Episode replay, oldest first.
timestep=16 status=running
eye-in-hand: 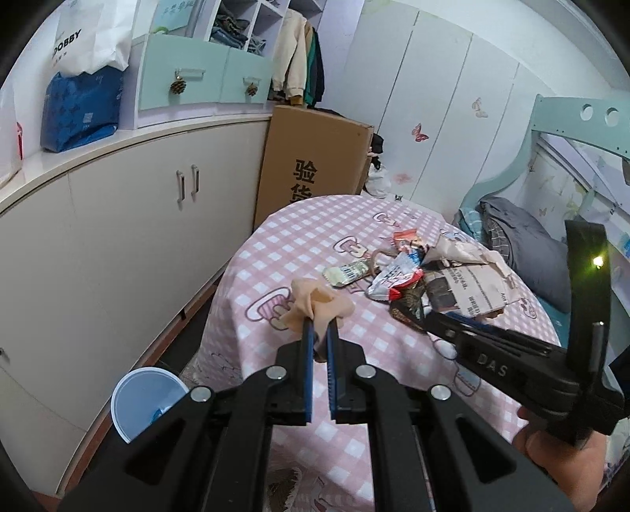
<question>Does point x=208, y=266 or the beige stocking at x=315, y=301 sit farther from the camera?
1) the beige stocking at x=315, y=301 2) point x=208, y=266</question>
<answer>2</answer>
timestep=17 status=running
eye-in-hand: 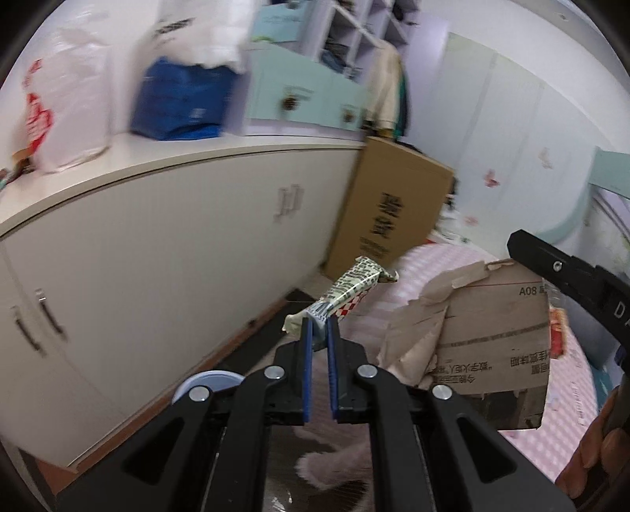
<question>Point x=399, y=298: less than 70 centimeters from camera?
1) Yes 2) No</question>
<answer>1</answer>
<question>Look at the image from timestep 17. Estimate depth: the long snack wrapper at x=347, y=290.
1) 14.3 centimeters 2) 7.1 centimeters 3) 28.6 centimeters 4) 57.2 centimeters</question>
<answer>1</answer>
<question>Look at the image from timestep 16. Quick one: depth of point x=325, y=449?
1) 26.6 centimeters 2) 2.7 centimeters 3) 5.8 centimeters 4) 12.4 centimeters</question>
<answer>4</answer>
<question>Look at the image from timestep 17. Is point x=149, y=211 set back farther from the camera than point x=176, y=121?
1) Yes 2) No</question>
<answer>2</answer>
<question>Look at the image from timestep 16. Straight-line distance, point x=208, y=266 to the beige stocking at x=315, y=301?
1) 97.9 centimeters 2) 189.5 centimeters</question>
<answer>1</answer>
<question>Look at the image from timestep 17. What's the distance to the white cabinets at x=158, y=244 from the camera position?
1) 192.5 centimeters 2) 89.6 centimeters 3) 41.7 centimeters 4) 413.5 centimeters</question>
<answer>3</answer>
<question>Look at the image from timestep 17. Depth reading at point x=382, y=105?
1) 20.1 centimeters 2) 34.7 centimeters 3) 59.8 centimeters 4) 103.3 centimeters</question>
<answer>4</answer>
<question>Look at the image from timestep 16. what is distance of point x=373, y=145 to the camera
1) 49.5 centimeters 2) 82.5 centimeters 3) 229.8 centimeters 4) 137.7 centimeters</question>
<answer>4</answer>
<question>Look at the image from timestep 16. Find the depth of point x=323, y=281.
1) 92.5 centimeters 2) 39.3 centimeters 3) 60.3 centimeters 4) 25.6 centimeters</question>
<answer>4</answer>
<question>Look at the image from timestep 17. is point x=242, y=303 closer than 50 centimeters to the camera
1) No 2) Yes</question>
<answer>1</answer>
